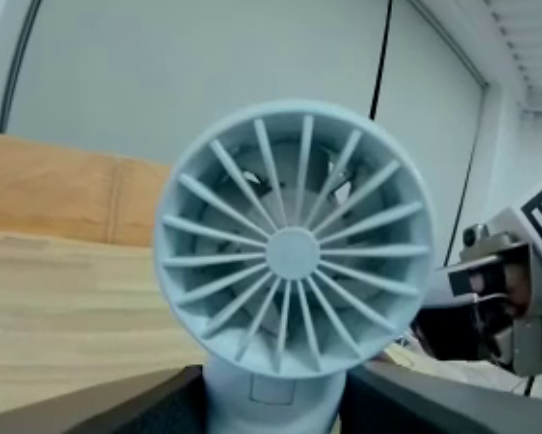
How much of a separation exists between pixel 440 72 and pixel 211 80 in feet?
6.66

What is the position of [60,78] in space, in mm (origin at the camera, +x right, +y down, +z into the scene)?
(-773, -520, 882)

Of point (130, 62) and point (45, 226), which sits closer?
point (45, 226)

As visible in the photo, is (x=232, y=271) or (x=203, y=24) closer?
(x=232, y=271)

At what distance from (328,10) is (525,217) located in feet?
5.58

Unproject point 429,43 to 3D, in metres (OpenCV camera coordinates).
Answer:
(1.257, -1.389, 1.973)

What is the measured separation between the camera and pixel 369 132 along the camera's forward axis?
63mm

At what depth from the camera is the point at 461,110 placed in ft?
8.02

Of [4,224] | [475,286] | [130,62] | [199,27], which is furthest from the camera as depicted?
[199,27]

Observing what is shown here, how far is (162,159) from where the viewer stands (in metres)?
1.15

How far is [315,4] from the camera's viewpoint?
1.38 m

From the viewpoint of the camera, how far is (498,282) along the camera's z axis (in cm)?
19.2

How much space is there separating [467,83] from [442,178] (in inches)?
41.65

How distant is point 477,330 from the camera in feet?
0.71

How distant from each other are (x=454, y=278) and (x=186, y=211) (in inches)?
8.15

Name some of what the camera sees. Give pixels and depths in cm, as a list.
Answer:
- small pale blue fan [290, 244]: 6.6 cm

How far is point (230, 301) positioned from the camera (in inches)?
2.86

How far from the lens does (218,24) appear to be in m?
1.15
